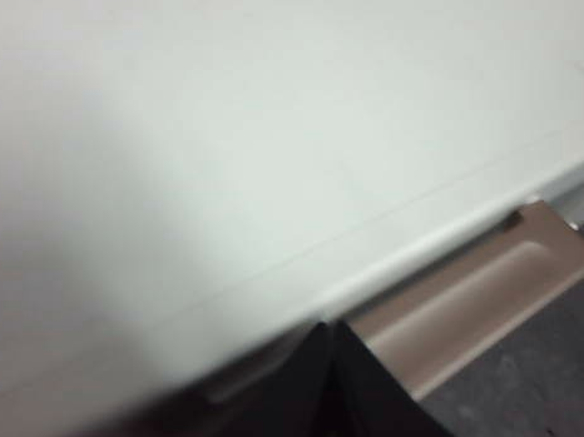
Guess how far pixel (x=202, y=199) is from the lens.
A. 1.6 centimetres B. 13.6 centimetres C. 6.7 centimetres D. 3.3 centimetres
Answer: B
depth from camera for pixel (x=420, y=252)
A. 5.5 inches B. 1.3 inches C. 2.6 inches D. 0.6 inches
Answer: A
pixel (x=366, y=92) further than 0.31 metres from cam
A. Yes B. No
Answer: B
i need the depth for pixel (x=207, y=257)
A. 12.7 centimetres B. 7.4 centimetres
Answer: A
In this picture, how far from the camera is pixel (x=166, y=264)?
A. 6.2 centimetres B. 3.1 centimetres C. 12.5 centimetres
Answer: C
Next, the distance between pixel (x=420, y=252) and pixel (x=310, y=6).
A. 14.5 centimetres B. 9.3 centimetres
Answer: B
